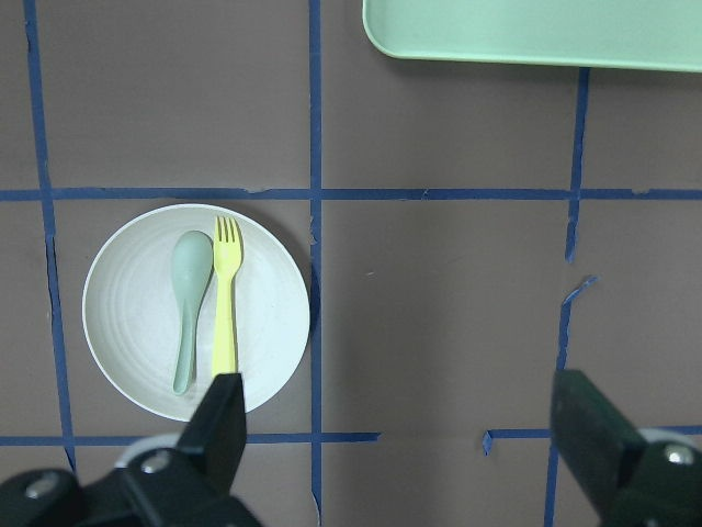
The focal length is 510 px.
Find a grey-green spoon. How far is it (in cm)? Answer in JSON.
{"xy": [191, 262], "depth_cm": 44.9}
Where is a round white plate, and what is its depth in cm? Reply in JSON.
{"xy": [129, 310], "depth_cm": 46.7}
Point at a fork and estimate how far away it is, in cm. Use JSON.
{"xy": [227, 251], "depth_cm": 45.1}
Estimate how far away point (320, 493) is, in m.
0.510
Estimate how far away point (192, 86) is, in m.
0.438
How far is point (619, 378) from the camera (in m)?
0.503
